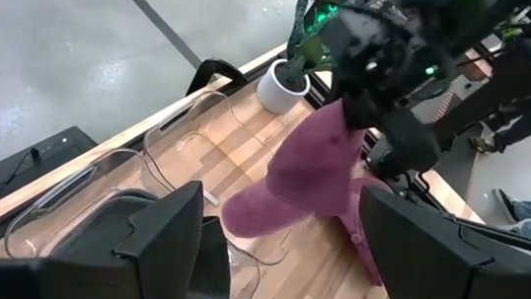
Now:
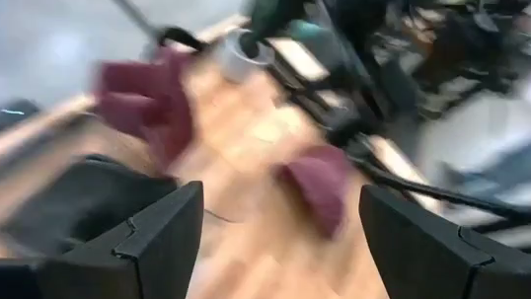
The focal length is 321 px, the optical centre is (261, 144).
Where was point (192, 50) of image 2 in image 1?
[234, 82]
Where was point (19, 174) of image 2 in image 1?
[64, 208]
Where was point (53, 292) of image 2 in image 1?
on the gripper
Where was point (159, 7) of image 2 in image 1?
[201, 36]
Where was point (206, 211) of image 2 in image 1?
[244, 249]
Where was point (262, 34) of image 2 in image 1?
[302, 65]
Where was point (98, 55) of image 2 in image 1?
[143, 83]
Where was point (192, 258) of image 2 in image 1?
on the gripper
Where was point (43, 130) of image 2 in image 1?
[89, 165]
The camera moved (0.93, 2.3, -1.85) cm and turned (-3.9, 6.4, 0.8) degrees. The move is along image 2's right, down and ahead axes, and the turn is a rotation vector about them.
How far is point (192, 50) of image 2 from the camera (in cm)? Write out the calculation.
In image 1: (234, 82)
Lens distortion: small
Corrected for the turn = (234, 82) rotated by (3.9, -6.4, -0.8) degrees = (196, 58)
Parallax in y = 58 - 50 = 8 px, too small to triangulate
Depth by eye: about 67.4 cm
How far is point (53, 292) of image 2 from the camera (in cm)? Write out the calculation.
In image 1: it moves with the camera, so can't triangulate
Depth by eye: about 3.9 cm
